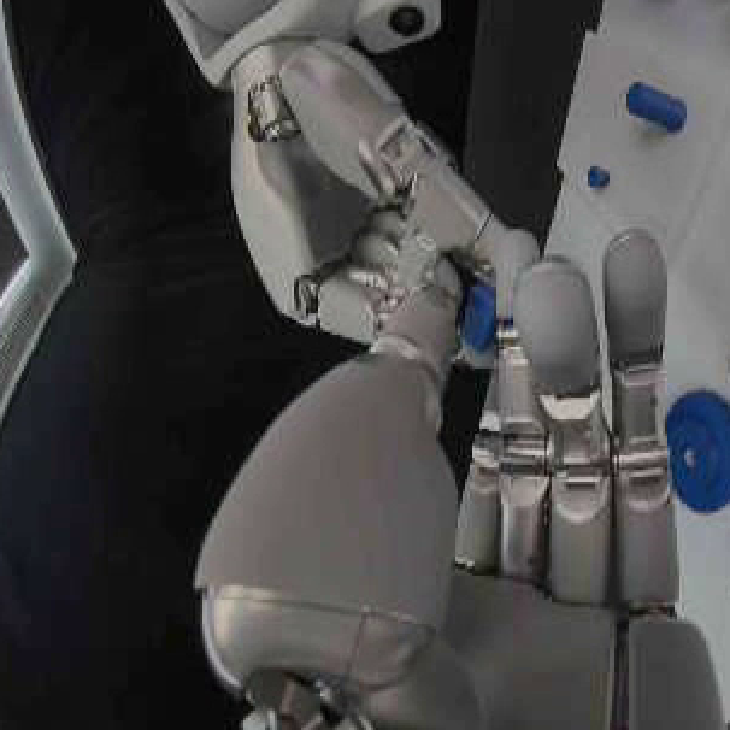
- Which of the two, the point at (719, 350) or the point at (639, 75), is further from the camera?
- I think the point at (639, 75).
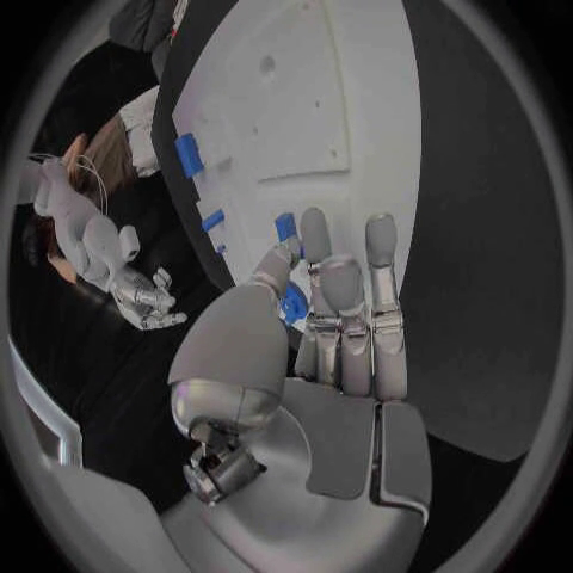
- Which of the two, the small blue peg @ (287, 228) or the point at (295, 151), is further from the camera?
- I think the small blue peg @ (287, 228).
